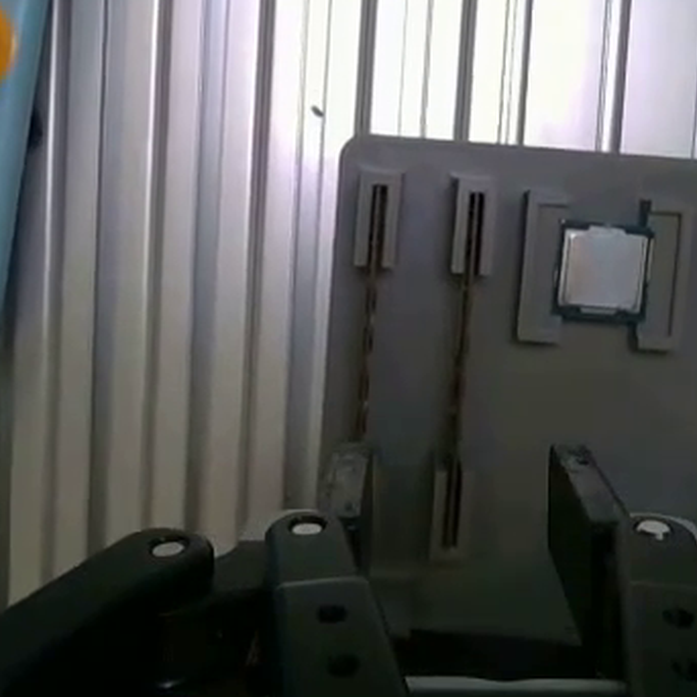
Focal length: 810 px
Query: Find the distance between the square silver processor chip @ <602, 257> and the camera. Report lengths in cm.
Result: Estimated at 30.6 cm.
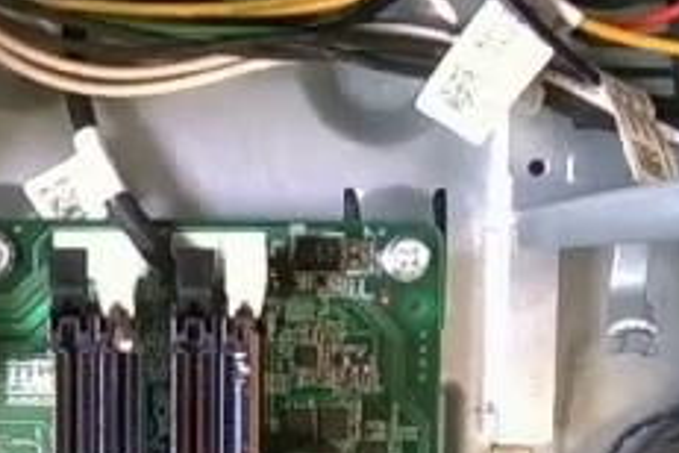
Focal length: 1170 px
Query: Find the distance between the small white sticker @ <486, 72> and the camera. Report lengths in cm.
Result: Estimated at 17.5 cm.
